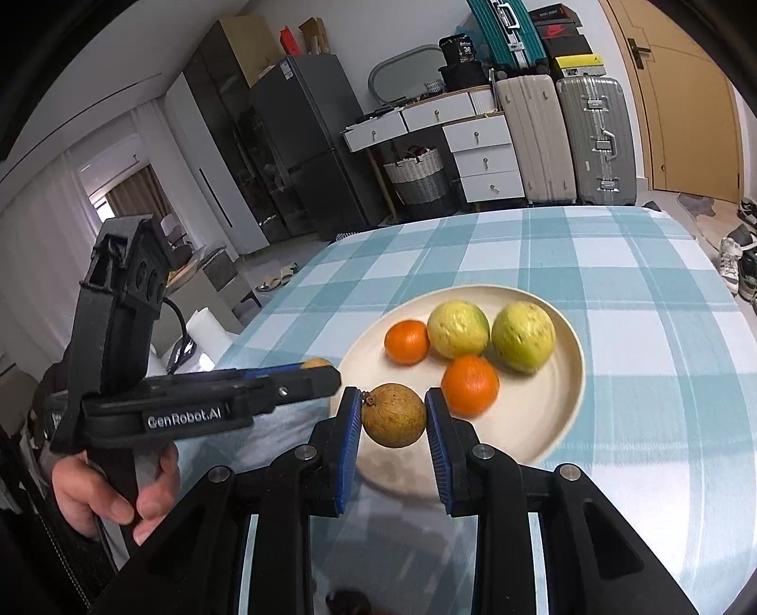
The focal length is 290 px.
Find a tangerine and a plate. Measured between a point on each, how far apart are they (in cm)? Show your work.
Tangerine: pixel (471, 381), depth ≈ 18.4 cm
Plate: pixel (534, 410), depth ≈ 17.9 cm
Difference in the image plane ≈ 5.2 cm
Depth difference = 18.4 - 17.9 = 0.5 cm
Distance = sqrt(difference in the image plane^2 + depth difference^2) = sqrt(5.2^2 + 0.5^2) = 5.2 cm
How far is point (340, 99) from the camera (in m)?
1.61
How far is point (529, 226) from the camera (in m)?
0.38
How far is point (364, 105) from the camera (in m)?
1.77
